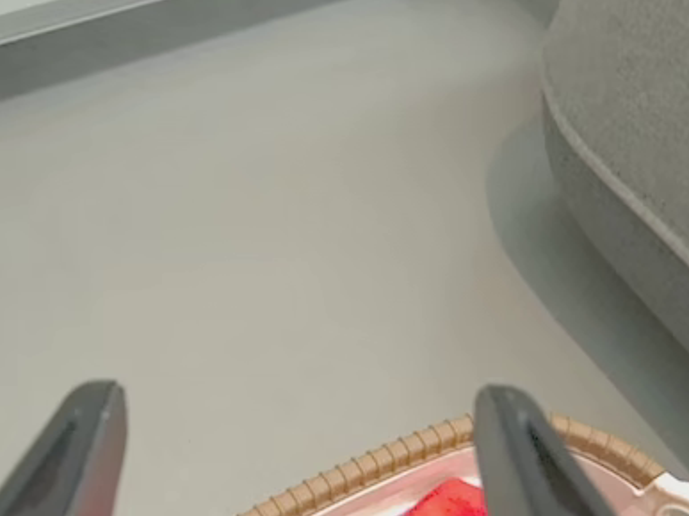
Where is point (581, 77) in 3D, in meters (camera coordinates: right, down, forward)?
(0.120, -0.091, 0.463)

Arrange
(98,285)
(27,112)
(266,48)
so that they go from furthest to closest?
(266,48)
(27,112)
(98,285)

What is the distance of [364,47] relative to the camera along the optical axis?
683 mm

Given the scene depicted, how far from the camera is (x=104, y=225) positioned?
21.22 inches

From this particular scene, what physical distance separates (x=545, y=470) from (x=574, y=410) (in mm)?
429

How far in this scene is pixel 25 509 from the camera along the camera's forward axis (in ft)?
0.264

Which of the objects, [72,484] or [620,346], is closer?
[72,484]

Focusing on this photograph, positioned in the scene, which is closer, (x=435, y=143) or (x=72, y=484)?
(x=72, y=484)

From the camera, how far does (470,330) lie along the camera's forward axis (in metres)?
0.530

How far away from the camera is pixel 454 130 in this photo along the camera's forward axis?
640 millimetres

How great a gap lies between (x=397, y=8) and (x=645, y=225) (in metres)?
0.340

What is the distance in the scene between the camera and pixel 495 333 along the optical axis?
53.1cm

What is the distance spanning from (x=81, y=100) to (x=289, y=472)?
0.312 m

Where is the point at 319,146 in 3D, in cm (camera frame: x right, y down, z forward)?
(-1.6, -7.6, 60.9)

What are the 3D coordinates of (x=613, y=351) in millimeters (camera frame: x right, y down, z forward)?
(163, 57, 534)

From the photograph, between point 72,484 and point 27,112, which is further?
point 27,112

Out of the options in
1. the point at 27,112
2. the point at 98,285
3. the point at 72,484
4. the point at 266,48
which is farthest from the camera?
the point at 266,48

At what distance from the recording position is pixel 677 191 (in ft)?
1.403

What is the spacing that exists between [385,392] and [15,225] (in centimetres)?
25.0

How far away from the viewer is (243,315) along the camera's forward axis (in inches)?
20.17

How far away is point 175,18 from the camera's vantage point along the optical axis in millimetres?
671

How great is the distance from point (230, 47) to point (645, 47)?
33.4cm

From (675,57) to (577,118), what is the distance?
71 millimetres
